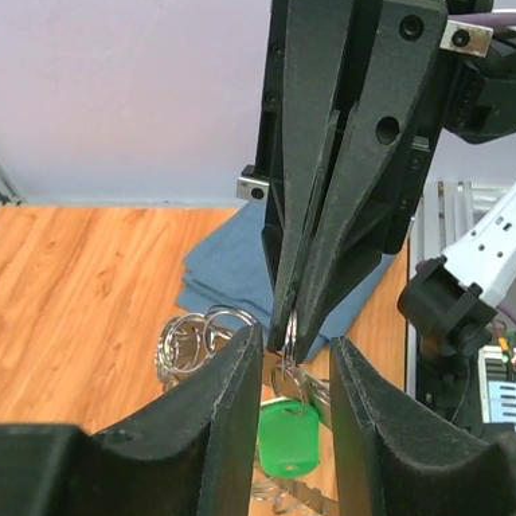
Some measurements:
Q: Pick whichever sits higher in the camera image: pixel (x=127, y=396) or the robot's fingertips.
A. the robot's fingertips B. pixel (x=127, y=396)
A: A. the robot's fingertips
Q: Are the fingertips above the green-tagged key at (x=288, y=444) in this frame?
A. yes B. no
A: A. yes
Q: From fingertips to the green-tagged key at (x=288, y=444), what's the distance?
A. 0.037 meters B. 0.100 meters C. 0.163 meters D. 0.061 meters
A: A. 0.037 meters
